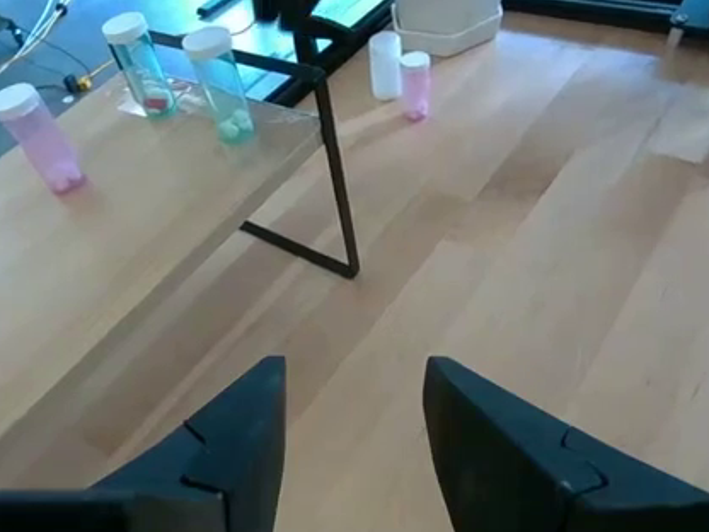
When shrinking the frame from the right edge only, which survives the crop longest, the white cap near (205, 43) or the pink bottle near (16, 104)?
the pink bottle
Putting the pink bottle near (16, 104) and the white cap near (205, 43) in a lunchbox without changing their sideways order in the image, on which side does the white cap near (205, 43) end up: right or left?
right
